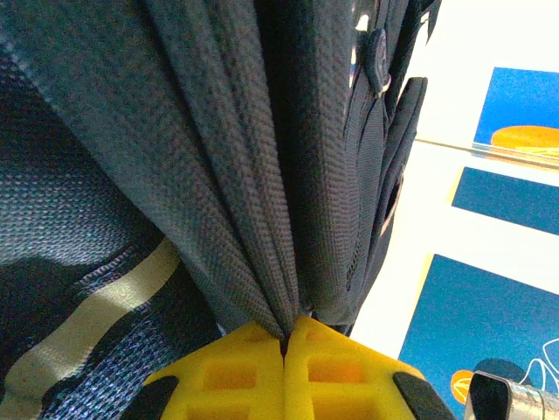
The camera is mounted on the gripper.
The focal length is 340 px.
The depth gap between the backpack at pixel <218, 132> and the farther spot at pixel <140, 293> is 3.7 cm.
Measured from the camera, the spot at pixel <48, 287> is 7.4 cm away.
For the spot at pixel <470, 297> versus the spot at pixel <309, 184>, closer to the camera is the spot at pixel <309, 184>.
